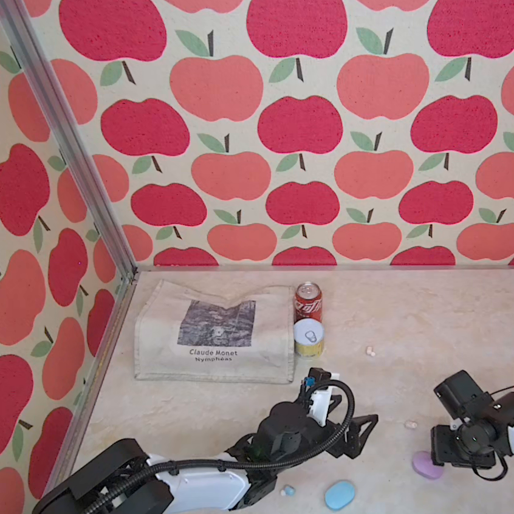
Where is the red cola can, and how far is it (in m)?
(309, 296), 1.043 m
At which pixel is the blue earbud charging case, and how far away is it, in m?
(340, 494), 0.836 m
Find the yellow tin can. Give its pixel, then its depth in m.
(308, 333), 1.024 m
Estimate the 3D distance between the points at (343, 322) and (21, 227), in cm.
71.1
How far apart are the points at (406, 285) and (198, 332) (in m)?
0.563
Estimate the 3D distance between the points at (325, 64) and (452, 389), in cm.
67.5
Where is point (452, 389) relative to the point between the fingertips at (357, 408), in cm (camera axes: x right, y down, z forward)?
14.2, -5.6, -11.7
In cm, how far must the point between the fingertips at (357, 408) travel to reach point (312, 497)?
19.4
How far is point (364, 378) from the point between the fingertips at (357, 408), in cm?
19.7
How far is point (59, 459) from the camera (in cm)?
95.5
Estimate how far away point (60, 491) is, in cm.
46.5
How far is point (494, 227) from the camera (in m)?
1.179
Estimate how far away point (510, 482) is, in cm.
86.8
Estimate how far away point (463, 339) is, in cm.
108.7
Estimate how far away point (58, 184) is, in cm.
96.5
